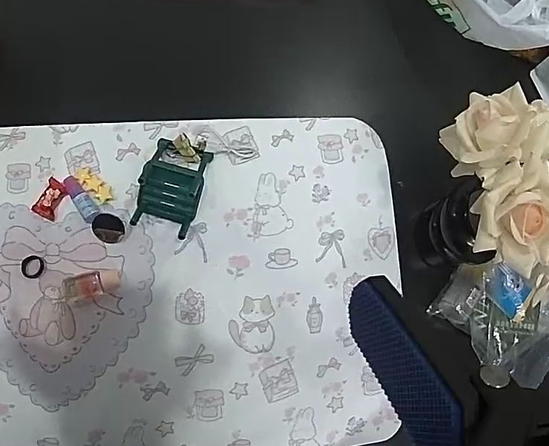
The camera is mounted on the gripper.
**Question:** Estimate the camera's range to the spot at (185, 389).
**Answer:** About 47.6 cm.

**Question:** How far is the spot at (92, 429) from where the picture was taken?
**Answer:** Maybe 44.4 cm.

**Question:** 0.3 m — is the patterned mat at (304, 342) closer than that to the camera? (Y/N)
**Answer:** N.

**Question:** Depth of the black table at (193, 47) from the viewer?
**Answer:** 55.5 cm or so.

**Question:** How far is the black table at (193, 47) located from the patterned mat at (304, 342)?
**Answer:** Close to 39.2 cm.

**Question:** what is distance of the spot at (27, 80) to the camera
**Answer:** Around 50.1 cm.

